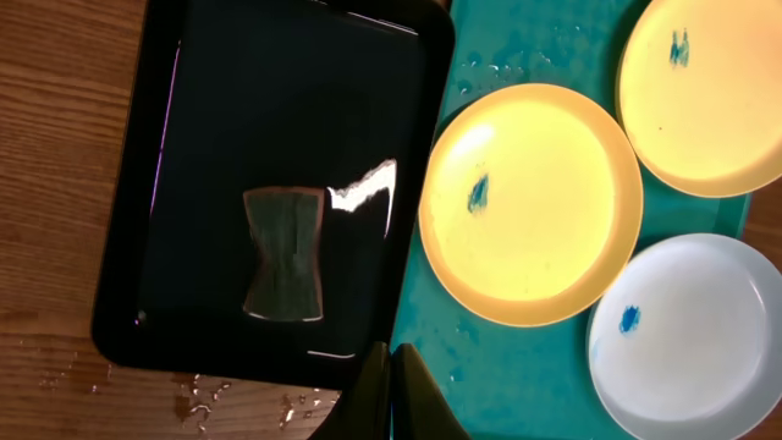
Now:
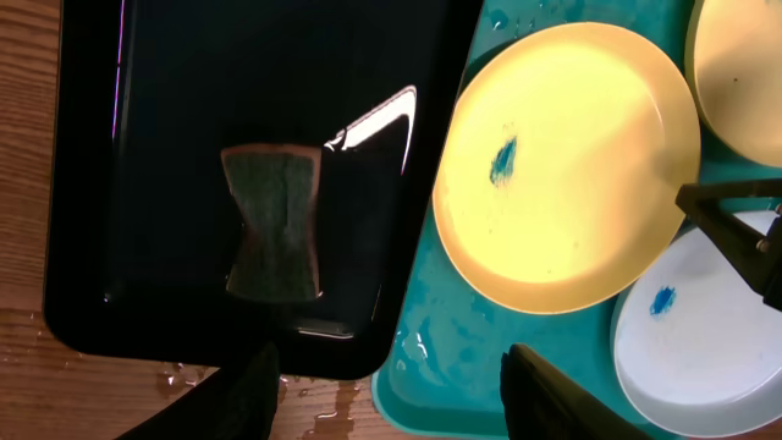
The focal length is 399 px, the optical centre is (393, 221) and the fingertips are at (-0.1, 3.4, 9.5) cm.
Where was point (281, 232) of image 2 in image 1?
[291, 258]
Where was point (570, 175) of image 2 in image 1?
[536, 206]
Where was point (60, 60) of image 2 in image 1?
[127, 128]
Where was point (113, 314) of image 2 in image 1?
[142, 337]
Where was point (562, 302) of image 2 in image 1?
[539, 316]
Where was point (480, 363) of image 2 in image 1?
[470, 382]
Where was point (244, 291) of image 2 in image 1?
[259, 311]
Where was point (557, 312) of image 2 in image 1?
[535, 325]
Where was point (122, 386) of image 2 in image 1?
[143, 409]
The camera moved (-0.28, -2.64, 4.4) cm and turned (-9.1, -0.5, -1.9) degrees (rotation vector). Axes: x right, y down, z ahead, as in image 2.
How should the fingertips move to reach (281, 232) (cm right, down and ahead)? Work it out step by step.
In image 1: (291, 258)
Lens distortion: small
Corrected for the turn = (291, 258) rotated by (9.1, 0.5, 1.9) degrees = (295, 191)
Shift in y = 191 - 232 = -41 px
Pixels from centre = 191 - 221 = -30 px
Depth = (focal length × move down - pixels from centre × move ahead) / shift = (399 × (-2.64) - (-30) × 4.4) / (-41) = (-1053.36 - (-132)) / (-41) = -921.36 / (-41) = 22.5 cm
Right of the camera = (x - centre x) × depth / focal length = (281 - 393) × 22.5 / 399 = -6.3 cm
Down from the camera = (y - centre y) × depth / focal length = (232 - 221) × 22.5 / 399 = 0.6 cm
Offset = (right, down, depth) - fingertips = (-6.3, 0.6, 22.5) - (-0.1, 3.4, 9.5) = (-6.2, -2.8, 13.0) cm
Between the fingers? no
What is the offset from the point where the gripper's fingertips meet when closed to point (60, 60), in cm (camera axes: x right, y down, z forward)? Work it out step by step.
In image 1: (127, 128)
Lens distortion: small
Corrected for the turn = (127, 128) rotated by (9.1, 0.5, 1.9) degrees = (122, 49)
Shift in x = 122 - 60 = 62 px
Pixels from centre = 122 - 393 = -271 px
Depth = (focal length × move right - pixels from centre × move ahead) / shift = (399 × (-0.28) - (-271) × 4.4) / 62 = (-111.72 - (-1192.4)) / 62 = 1080.68 / 62 = 17.4 cm
Right of the camera ≈ -14.7 cm
Down from the camera ≈ -7.1 cm
Offset = (right, down, depth) - fingertips = (-14.7, -7.1, 17.4) - (-0.1, 3.4, 9.5) = (-14.6, -10.5, 7.9) cm
Between the fingers? no
